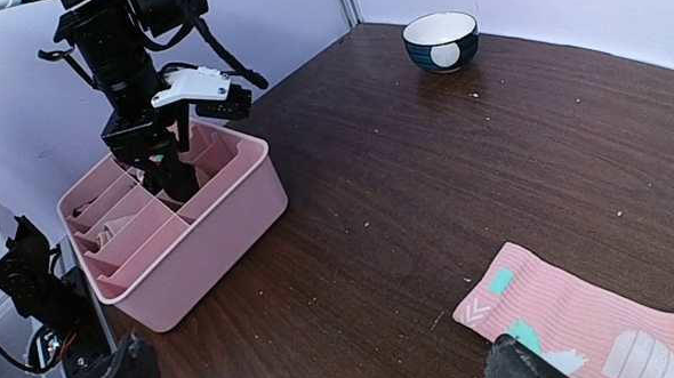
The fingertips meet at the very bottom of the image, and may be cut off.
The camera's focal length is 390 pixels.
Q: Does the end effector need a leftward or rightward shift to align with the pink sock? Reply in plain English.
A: For the pink sock, it's right.
